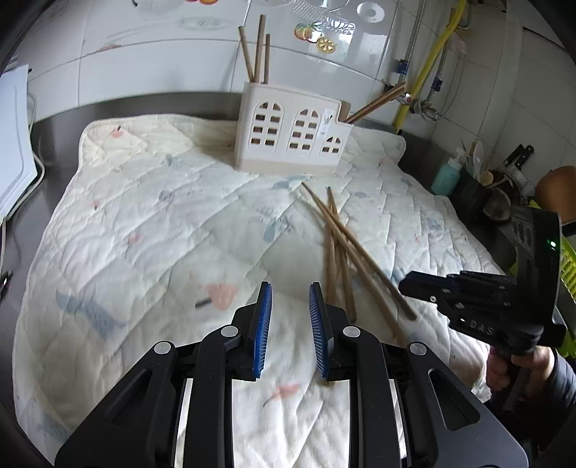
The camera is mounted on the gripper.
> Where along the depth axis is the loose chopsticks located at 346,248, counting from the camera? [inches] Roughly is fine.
That's 10 in.
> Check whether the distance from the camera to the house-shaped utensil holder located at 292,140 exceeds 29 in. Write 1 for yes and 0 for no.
0
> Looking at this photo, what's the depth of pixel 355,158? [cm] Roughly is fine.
The depth is 51 cm.
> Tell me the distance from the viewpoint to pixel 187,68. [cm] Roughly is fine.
Roughly 29 cm.
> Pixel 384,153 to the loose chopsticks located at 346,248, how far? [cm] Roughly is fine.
Approximately 43 cm.
